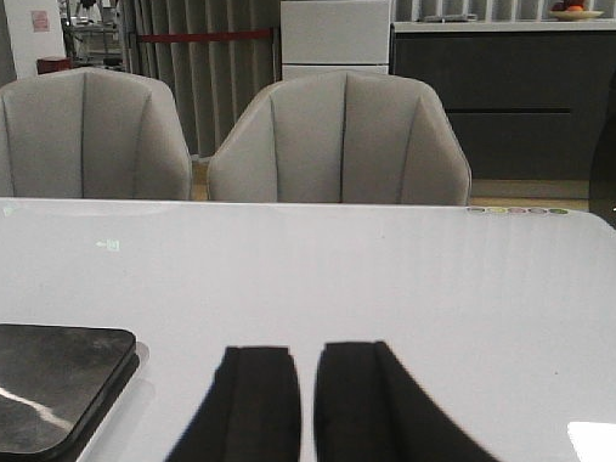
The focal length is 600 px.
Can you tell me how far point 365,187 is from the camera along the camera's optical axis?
3.821 feet

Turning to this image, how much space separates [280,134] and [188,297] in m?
0.616

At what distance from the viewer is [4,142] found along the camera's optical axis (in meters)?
1.170

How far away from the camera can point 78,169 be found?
4.019 feet

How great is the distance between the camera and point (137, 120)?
3.851 ft

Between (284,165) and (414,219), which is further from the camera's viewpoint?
(284,165)

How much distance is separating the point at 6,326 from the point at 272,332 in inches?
8.62

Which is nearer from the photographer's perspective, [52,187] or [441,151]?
[441,151]

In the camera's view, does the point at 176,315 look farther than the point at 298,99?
No

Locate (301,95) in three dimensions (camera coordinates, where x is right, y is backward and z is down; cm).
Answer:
(-1.2, -117.5, -26.7)

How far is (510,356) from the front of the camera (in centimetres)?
50.3

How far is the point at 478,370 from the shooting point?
0.486 meters

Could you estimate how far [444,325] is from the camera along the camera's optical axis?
1.818 feet

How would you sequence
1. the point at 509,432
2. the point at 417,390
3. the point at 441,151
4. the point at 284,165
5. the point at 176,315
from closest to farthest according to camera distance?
the point at 417,390, the point at 509,432, the point at 176,315, the point at 441,151, the point at 284,165

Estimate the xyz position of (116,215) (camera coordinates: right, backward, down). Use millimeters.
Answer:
(-275, -853, -22)

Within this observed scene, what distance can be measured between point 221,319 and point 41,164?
0.810 m

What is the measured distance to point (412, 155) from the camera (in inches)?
43.51

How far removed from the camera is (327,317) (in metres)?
0.567

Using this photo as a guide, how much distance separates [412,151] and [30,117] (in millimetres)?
755

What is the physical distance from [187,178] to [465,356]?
0.725 metres

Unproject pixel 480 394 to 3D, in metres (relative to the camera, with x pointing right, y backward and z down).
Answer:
(0.129, -0.455, 0.122)

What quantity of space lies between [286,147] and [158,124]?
24.9 cm

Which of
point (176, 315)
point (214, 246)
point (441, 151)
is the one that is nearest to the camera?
point (176, 315)
